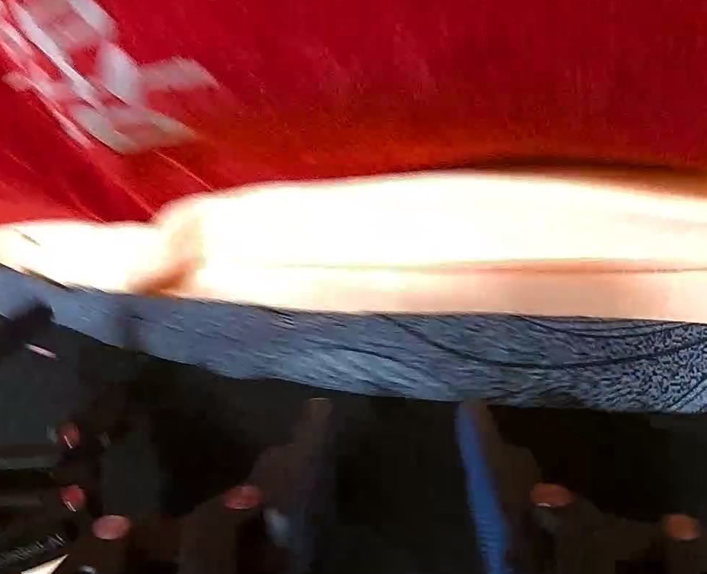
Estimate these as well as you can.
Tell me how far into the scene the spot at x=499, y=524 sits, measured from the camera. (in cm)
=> about 7.8 cm
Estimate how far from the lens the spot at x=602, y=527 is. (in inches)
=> about 2.7 in
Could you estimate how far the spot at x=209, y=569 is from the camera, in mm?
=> about 66 mm
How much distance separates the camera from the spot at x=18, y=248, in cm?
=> about 33.1 cm
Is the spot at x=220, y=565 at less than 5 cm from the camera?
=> no
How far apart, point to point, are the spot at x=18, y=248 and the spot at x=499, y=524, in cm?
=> about 43.5 cm
